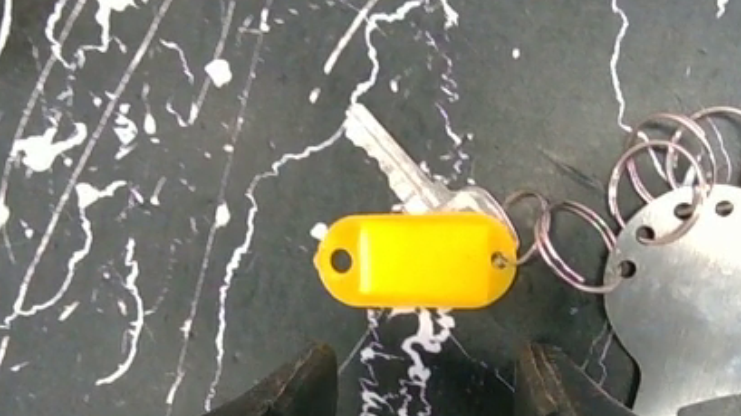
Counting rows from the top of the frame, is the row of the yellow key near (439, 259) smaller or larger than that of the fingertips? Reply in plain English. The row number is smaller for the yellow key near (439, 259).
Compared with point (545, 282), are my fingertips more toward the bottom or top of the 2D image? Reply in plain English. The fingertips are closer to the bottom edge than point (545, 282).
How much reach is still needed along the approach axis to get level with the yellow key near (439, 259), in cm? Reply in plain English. To be level with the yellow key near (439, 259), the gripper must still advance 2.6 centimeters.
